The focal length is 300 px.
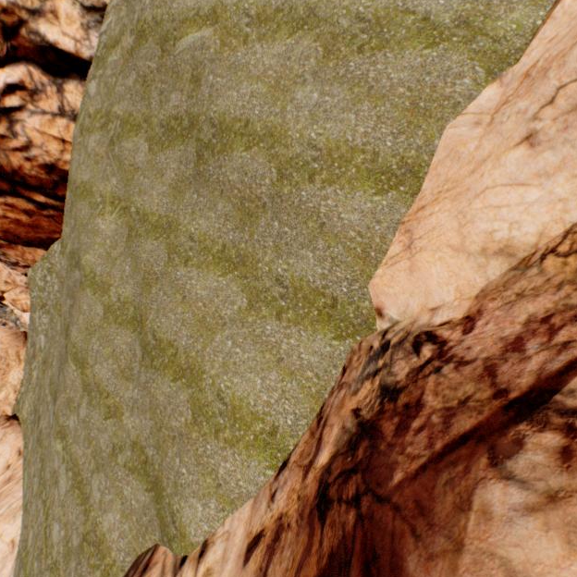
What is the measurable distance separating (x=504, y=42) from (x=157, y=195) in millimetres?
9598

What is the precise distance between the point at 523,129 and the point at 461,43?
9.21 ft

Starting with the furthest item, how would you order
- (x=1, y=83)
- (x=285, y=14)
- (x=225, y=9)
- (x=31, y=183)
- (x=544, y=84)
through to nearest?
(x=31, y=183) → (x=1, y=83) → (x=225, y=9) → (x=285, y=14) → (x=544, y=84)

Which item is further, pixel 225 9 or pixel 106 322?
pixel 106 322

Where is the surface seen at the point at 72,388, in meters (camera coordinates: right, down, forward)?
(-8.53, 3.96, 11.65)

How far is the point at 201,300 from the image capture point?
7.87m

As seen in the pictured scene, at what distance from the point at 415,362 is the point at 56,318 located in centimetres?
1839

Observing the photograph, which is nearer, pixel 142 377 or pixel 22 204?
pixel 142 377

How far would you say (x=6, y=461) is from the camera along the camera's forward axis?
21.6 meters

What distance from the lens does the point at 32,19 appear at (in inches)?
512

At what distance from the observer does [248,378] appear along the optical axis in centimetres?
669

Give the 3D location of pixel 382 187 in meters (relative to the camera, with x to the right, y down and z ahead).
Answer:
(1.93, -2.08, 6.09)

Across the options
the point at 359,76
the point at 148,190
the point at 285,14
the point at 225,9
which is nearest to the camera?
the point at 359,76

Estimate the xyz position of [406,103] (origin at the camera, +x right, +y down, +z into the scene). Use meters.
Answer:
(2.40, -3.77, 6.02)

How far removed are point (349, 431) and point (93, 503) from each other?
9620mm

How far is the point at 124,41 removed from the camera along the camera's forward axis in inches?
471

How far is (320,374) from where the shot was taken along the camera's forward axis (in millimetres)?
6380

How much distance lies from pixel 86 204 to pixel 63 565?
43.6 ft

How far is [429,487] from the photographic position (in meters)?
2.27

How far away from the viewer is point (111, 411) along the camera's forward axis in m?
9.70

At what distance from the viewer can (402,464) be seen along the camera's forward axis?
2829mm

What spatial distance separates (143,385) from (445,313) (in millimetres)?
8251
